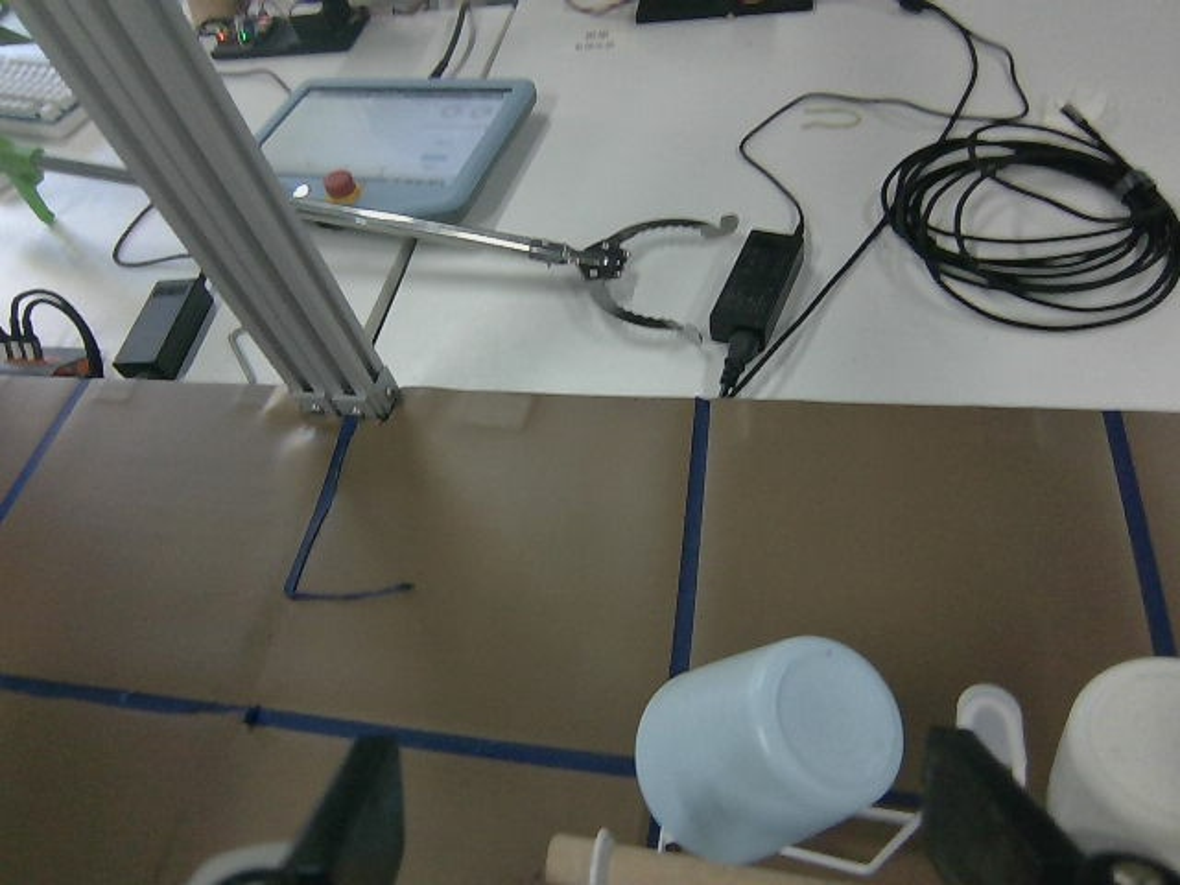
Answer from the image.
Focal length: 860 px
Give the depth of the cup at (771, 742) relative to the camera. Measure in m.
approximately 0.275 metres

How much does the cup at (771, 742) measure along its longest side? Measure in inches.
approximately 3.9 inches

